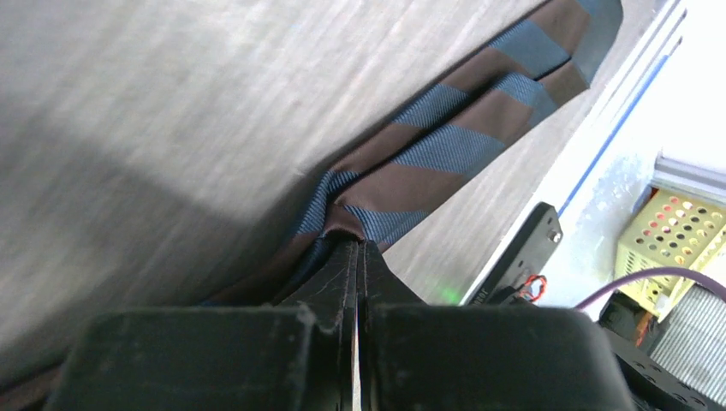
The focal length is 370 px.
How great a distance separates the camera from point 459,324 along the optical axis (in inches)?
1.31

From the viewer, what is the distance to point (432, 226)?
200mm

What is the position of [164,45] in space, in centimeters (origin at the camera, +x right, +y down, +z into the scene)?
(-4.9, -3.9, 8.9)

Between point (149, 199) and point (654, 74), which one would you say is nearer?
point (149, 199)

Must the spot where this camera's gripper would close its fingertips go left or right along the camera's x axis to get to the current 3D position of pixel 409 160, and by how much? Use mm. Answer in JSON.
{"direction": "right", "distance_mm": 22}

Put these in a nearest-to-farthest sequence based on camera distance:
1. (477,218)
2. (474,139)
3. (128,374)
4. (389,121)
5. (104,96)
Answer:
(128,374) → (104,96) → (389,121) → (474,139) → (477,218)

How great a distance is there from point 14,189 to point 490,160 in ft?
0.60

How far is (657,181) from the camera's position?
1.669 ft

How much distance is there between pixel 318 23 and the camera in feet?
0.37

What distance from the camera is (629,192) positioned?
0.45 meters

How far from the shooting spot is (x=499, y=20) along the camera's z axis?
166 mm

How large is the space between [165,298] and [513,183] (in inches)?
8.18

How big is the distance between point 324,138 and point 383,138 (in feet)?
0.09

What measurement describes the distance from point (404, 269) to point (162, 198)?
129 mm

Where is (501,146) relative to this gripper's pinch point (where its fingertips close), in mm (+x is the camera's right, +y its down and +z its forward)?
(75, -48, 45)

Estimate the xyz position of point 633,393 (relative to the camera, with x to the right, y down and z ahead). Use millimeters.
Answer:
(143, 100, 195)

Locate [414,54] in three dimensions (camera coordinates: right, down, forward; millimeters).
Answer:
(19, -58, 142)

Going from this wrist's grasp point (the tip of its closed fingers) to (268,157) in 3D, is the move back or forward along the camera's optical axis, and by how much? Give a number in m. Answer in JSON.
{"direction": "back", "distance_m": 0.030}

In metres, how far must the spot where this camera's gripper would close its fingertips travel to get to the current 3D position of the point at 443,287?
0.11

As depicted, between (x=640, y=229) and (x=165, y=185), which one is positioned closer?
(x=165, y=185)

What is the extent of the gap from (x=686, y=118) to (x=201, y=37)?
0.52 metres

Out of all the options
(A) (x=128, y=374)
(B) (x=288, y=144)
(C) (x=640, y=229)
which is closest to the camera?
(A) (x=128, y=374)

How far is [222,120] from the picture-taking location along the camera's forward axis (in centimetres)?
10.5

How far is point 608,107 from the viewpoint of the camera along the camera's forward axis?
0.29m

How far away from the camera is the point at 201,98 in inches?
3.91

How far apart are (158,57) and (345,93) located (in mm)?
59

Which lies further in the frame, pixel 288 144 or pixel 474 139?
pixel 474 139
